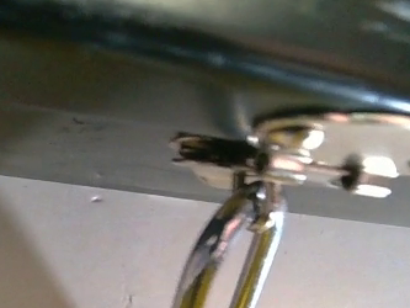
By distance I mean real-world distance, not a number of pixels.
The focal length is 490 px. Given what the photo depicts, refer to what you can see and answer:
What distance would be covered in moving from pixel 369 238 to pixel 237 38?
10.8cm

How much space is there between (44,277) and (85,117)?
5.6 centimetres

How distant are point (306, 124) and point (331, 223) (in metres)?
0.084

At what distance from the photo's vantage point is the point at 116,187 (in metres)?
0.111

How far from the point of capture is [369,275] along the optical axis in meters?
0.140

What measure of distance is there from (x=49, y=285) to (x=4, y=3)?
0.078 metres

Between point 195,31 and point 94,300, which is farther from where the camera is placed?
point 94,300

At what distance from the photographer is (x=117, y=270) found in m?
0.112

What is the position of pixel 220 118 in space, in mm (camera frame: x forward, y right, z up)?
(61, 2, 4)

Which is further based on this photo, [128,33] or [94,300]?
[94,300]

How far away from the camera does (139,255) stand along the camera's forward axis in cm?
11.4

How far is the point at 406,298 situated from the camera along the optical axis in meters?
0.144

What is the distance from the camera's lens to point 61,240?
0.108 m

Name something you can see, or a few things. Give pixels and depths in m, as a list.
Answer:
- silver clasp [348, 154]: 0.068 m

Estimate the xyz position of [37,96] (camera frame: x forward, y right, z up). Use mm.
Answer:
(57, -20, 7)

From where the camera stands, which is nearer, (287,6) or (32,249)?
(287,6)

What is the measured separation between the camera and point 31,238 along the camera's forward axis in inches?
4.14

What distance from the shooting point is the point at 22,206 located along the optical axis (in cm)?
10.6
